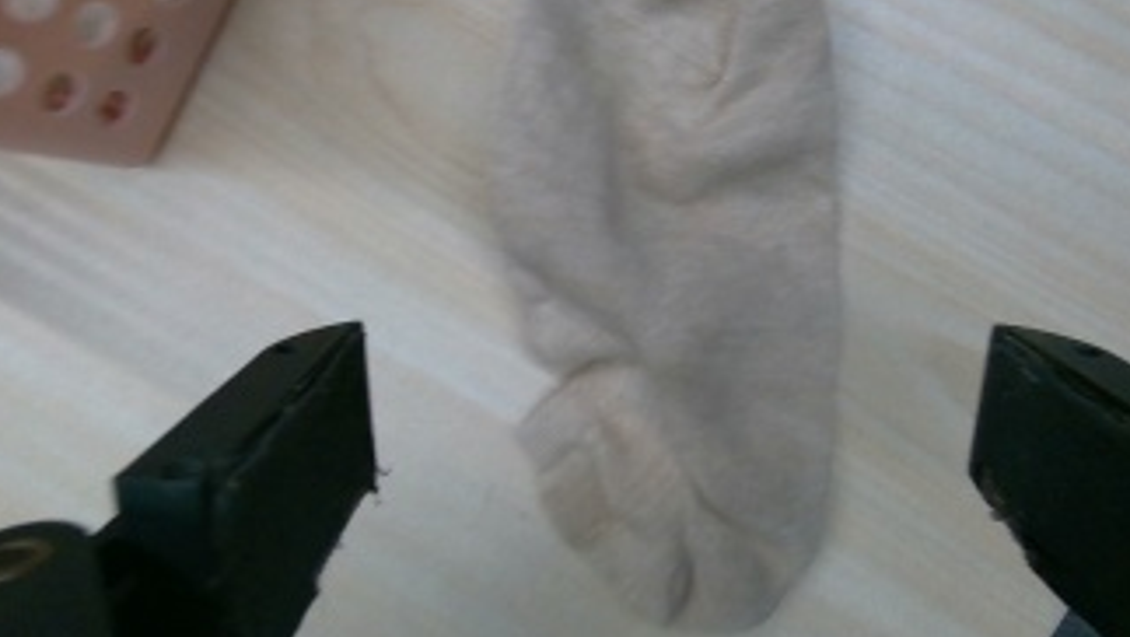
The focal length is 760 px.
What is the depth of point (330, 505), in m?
0.083
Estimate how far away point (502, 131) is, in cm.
18.0
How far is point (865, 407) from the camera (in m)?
0.177
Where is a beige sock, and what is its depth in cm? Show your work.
Position in the image: (662, 190)
Edges: (509, 262), (834, 262)
Size in the image = 834 - 509 = 325 px
True size ≈ 7.6 cm
Distance = focal length × true size / size in the image = 760 × 7.6 / 325 = 17.8 cm
